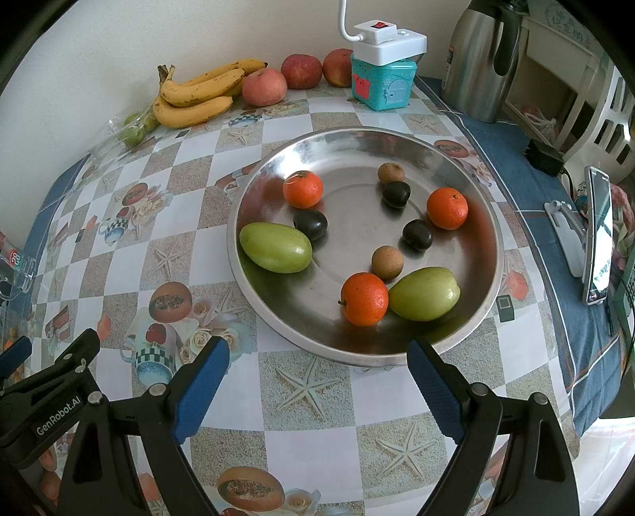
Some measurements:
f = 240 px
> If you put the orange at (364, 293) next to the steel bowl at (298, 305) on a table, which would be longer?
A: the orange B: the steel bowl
B
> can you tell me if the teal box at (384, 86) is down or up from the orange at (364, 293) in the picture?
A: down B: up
B
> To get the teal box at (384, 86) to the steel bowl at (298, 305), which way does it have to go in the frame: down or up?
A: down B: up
A
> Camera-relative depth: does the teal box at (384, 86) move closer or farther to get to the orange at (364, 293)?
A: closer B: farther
A
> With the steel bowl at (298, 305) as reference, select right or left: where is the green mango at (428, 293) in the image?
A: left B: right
B
